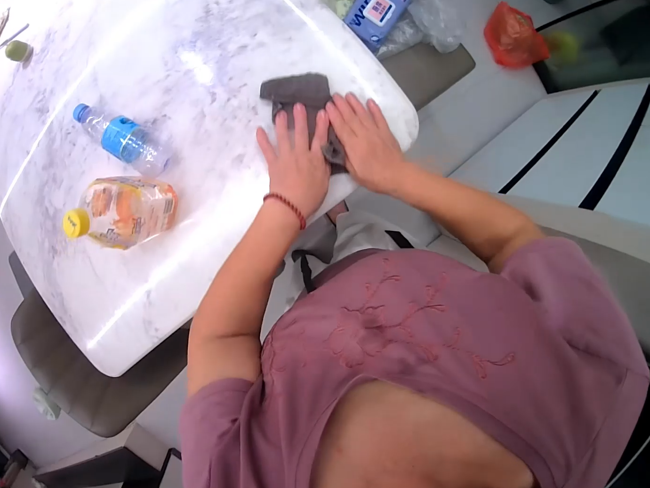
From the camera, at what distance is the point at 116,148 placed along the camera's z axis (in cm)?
32.8

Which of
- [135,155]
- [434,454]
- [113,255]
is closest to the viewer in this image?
[434,454]

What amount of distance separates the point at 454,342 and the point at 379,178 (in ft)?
0.847

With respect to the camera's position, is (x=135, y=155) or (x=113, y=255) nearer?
(x=135, y=155)

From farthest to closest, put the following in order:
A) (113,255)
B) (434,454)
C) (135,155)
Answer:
(113,255) → (135,155) → (434,454)

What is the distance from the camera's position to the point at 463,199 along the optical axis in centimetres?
33.4

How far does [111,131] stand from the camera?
318 millimetres

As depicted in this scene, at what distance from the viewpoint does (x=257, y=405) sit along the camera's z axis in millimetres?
216

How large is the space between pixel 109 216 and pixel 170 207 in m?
0.103

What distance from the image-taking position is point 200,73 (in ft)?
1.219

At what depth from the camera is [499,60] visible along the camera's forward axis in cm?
106.0

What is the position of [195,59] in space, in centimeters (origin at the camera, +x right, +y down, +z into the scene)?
(-20.5, -29.7, 36.2)

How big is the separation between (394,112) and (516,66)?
136.9cm

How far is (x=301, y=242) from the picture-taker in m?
1.231

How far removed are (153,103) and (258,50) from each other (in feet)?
0.632

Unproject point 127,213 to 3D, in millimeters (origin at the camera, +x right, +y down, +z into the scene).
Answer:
(-326, -50, 398)

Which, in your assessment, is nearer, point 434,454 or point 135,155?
point 434,454

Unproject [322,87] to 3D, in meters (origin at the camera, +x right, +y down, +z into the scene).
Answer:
(-0.003, -0.223, 0.372)

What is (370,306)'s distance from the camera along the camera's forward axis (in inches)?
9.58

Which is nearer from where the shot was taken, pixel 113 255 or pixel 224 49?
pixel 224 49

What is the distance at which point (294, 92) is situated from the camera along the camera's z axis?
36.7 cm

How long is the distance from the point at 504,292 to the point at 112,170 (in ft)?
1.884

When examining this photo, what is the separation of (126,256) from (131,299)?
86 millimetres
